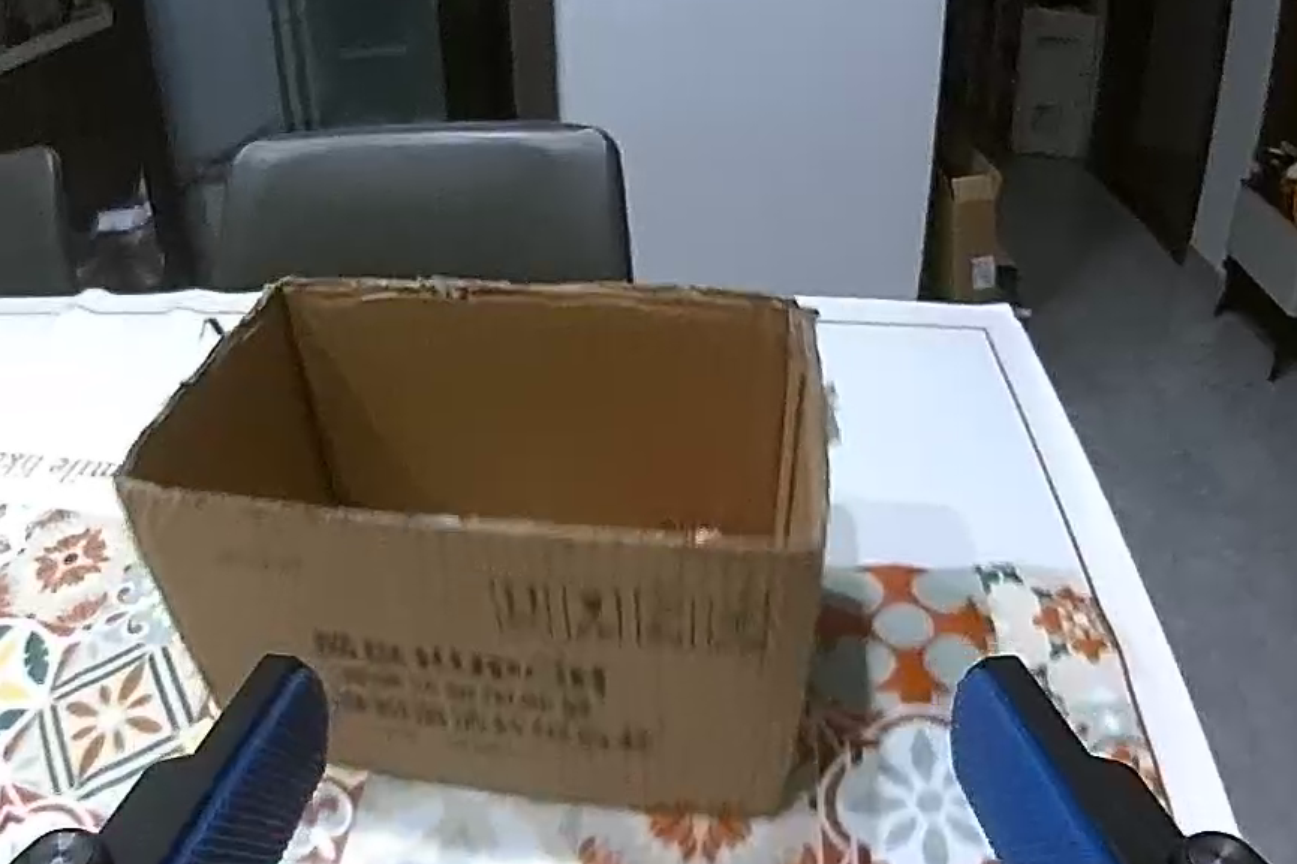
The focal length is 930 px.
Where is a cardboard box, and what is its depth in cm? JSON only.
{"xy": [514, 458], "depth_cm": 41.8}
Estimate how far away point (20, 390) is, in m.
0.613
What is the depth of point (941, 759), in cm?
34.6
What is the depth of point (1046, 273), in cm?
238.0
